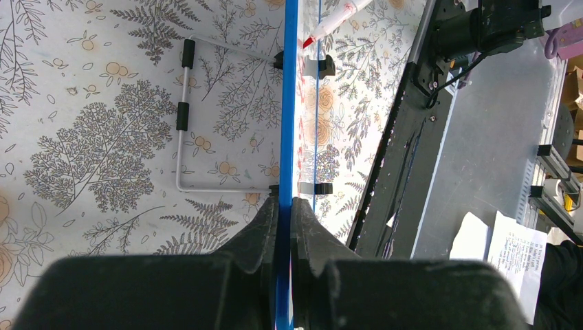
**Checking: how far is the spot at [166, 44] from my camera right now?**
approximately 27.6 cm

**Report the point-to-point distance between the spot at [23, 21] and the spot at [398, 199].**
approximately 46.1 cm

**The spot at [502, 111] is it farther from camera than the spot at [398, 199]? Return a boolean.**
true

